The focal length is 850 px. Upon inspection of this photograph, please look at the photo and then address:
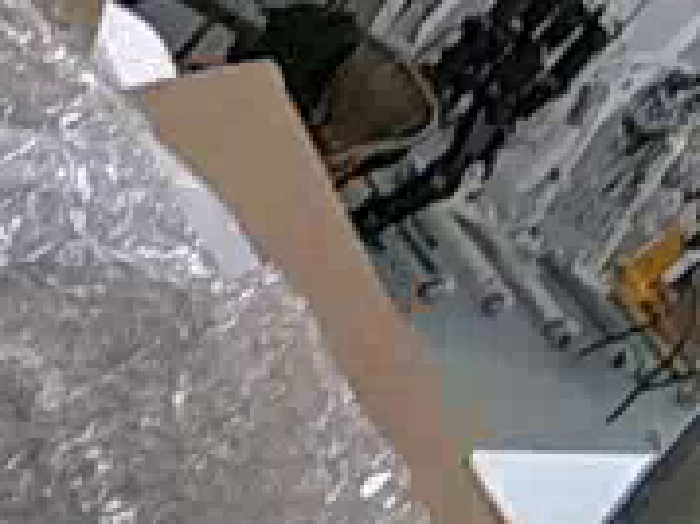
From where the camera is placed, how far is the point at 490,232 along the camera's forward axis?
4784 millimetres

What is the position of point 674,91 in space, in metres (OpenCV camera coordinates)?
(1.461, -0.794, 4.219)

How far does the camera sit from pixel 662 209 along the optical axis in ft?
15.970

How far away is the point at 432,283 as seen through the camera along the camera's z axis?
347.4 centimetres

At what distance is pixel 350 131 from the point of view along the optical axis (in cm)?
218.1

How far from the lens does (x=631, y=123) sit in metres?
4.274

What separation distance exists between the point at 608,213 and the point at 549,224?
0.326 m

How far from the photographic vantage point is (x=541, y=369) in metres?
3.851

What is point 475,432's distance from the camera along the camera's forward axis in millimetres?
2890

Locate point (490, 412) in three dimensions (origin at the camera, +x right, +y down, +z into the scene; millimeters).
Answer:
(463, 517, 3109)

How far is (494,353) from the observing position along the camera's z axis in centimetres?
356.7

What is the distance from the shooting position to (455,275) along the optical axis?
3.870 meters

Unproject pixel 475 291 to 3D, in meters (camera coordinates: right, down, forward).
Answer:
(0.523, 0.124, 3.918)
